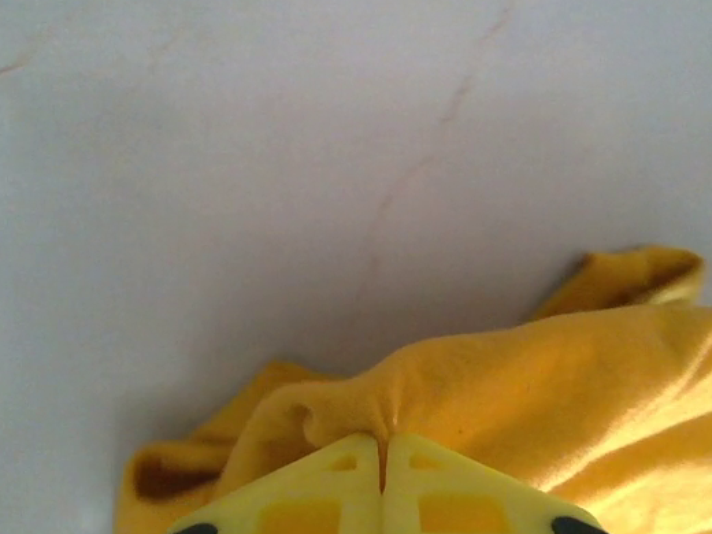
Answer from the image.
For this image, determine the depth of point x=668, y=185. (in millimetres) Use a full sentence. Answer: Relative to the camera, point x=668, y=185 sits at a depth of 224mm.
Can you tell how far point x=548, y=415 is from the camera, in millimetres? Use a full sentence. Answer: From where the picture was taken, point x=548, y=415 is about 126mm away.
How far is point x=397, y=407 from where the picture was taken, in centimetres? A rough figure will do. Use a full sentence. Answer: From where the picture was taken, point x=397, y=407 is about 10cm away.
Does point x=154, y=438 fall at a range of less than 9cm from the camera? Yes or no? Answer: no
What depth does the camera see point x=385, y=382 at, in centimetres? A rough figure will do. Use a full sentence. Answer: In camera coordinates, point x=385, y=382 has a depth of 10cm.
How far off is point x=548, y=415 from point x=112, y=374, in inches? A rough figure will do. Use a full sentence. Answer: The straight-line distance between point x=112, y=374 and point x=548, y=415 is 5in.
